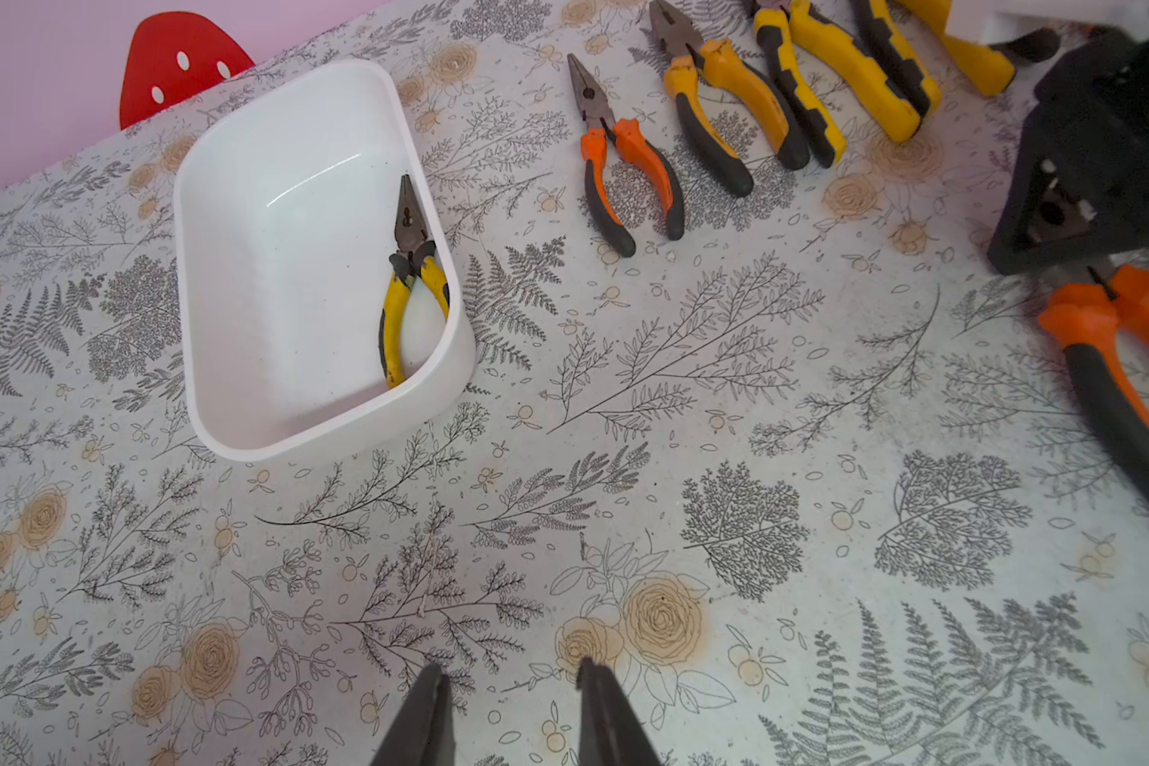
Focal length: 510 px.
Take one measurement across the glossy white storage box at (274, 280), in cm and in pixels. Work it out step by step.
Actual span ≈ 16.1 cm
Edges: (181, 312), (439, 225)
Span in pixels = √((439 − 181)² + (312 − 225)²) = 272 px
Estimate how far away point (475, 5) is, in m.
0.41
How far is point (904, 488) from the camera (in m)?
0.24
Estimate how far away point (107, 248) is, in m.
0.42
